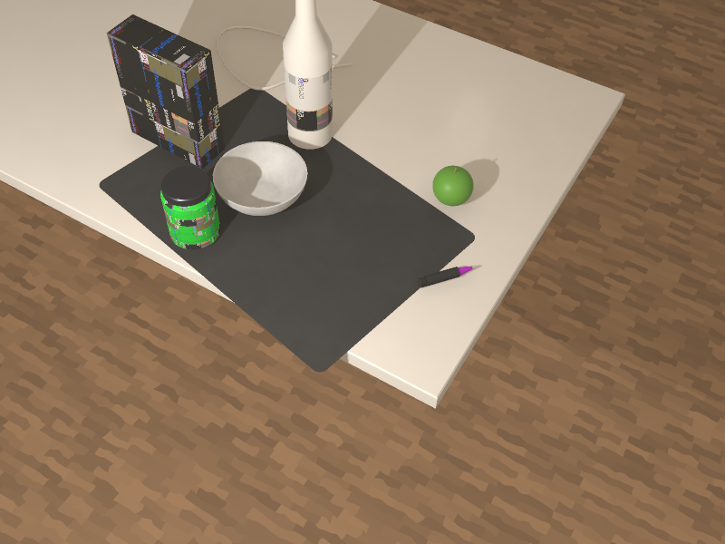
A straight line from the bowl near [260, 178] to the spot at pixel [459, 193] would be 0.3 m long.
The jar near [190, 207] sits 1.2 m from the camera.
As the crow flies, the marker near [442, 276] to the box near [168, 90] is 0.5 m.
The depth of the spot at pixel [720, 355] is 2.3 m.
